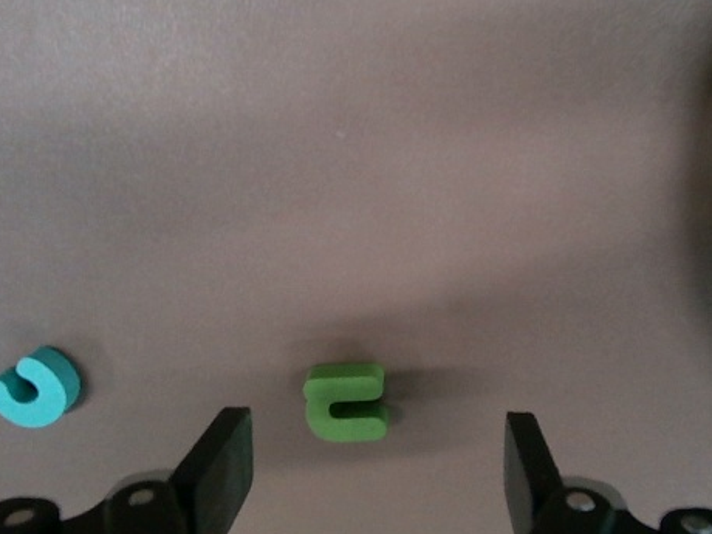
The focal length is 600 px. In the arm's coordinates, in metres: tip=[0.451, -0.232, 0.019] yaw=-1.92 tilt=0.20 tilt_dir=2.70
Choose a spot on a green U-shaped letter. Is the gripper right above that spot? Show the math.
Green U-shaped letter: pixel (344, 403)
Where the gripper would land: (381, 415)
Error right in the image ≈ -0.012 m
Error up in the image ≈ 0.001 m
Image right, in the arm's axes = (cos(yaw), sin(yaw)) = (cos(-1.92), sin(-1.92)) = (-0.342, -0.940)
Image up, in the arm's axes = (-sin(yaw), cos(yaw)) = (0.940, -0.342)
Move = error right × image right + error up × image up = -0.012 × (-0.342, -0.940) + 0.001 × (0.940, -0.342) = (0.005, 0.011) m
Target = tip + move = (0.451, -0.232) + (0.005, 0.011) = (0.456, -0.221) m
Distance to move = √(0.005² + 0.011²) = 0.012 m
Lined up (within 0.02 m)? 0.012 < 0.02, so yes
